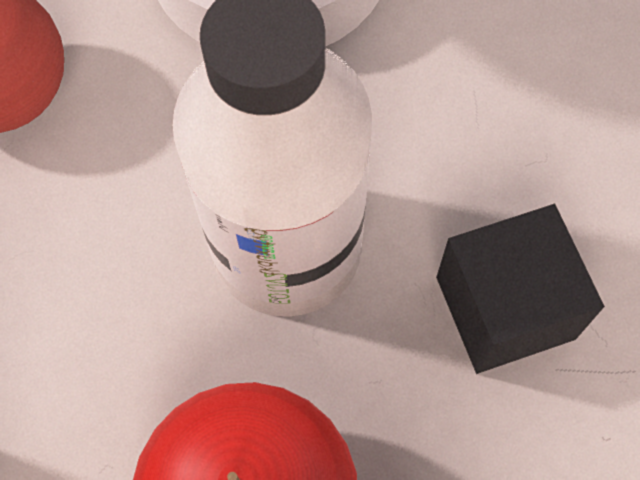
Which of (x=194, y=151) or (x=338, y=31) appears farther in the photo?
(x=338, y=31)

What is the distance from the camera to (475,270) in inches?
11.95

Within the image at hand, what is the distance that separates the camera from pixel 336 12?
0.360 m

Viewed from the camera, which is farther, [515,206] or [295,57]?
[515,206]

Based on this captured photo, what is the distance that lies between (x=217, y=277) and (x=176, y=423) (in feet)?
0.273

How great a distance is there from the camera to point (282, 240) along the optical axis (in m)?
0.271

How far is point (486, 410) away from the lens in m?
0.325

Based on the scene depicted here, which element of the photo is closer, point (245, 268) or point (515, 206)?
point (245, 268)

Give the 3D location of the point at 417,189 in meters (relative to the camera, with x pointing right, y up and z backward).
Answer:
(0.037, 0.019, -0.357)

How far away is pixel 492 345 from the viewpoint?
11.65 inches

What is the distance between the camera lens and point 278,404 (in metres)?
0.272

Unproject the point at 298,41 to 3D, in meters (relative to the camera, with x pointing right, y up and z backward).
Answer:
(-0.005, 0.047, -0.222)

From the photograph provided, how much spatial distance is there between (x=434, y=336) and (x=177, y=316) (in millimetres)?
93

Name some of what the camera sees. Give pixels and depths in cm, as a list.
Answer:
- bottle (276, 154): 24.0 cm

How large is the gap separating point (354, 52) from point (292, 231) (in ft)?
0.452

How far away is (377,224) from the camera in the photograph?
35.1cm

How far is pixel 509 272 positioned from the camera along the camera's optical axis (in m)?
0.303

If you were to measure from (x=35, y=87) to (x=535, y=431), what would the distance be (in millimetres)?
213
